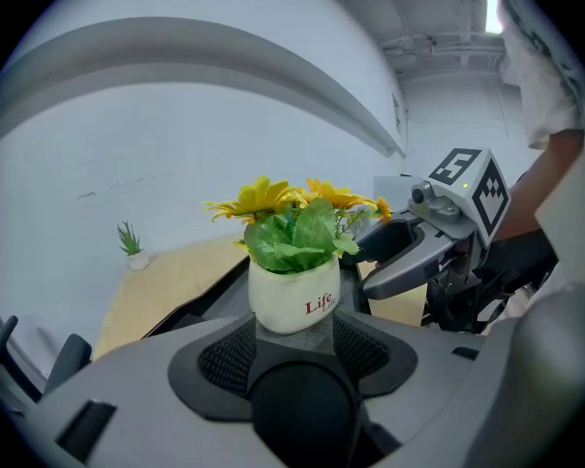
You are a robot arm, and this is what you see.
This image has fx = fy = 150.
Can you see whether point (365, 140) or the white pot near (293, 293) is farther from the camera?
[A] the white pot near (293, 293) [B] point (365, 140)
[B]
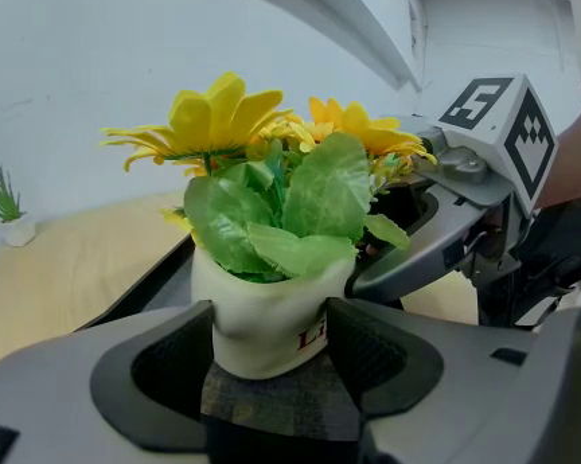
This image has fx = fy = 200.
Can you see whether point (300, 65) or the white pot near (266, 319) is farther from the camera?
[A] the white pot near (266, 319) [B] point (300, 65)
[B]
